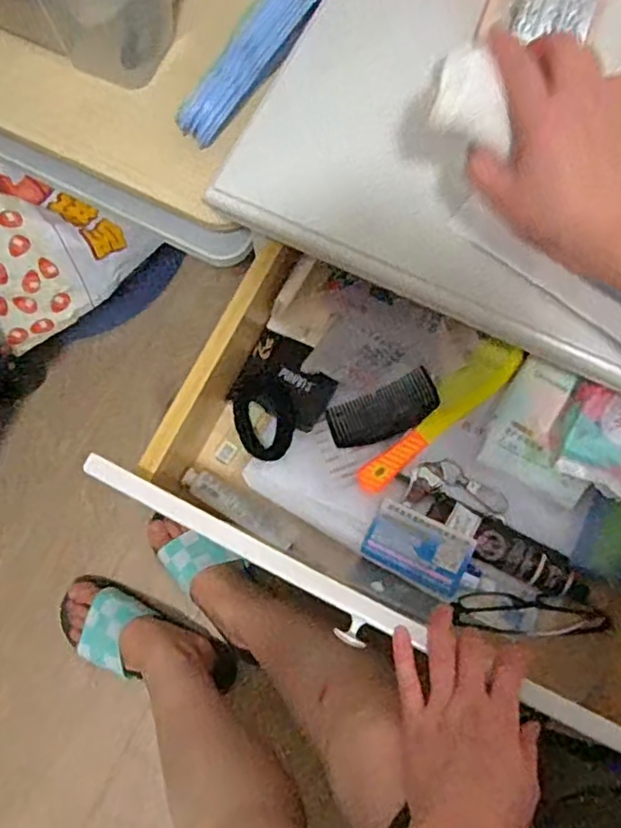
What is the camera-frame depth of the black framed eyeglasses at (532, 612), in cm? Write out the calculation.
Opposite edges: (451, 606), (611, 626)
True size across the view ≈ 13.8 cm
Apparent size = √((611 - 451)² + (626 - 606)²) = 161 px
Focal length ≈ 640 px
Distance from the camera = focal length · true size / apparent size = 640 · 13.8 / 161 = 54.9 cm
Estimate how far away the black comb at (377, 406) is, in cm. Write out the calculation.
Opposite edges: (331, 436), (436, 389)
True size across the view ≈ 10.7 cm
Apparent size = √((436 - 331)² + (436 - 389)²) = 115 px
Distance from the camera = focal length · true size / apparent size = 640 · 10.7 / 115 = 59.5 cm
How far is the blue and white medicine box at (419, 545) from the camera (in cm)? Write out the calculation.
Opposite edges: (369, 525), (477, 582)
True size across the view ≈ 10.8 cm
Apparent size = √((477 - 369)² + (582 - 525)²) = 122 px
Distance from the camera = focal length · true size / apparent size = 640 · 10.8 / 122 = 56.7 cm
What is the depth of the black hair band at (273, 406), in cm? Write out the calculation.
Opposite edges: (265, 374), (265, 462)
True size across the view ≈ 8.2 cm
Apparent size = 462 - 374 = 88 px
Distance from the camera = focal length · true size / apparent size = 640 · 8.2 / 88 = 59.6 cm
